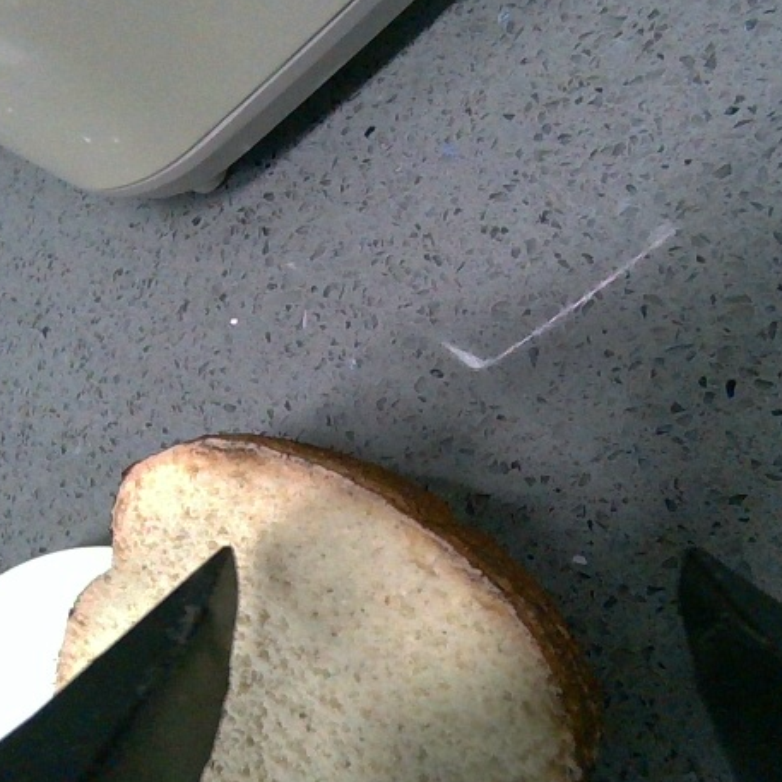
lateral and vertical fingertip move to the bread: left by 0.005 m, then down by 0.009 m
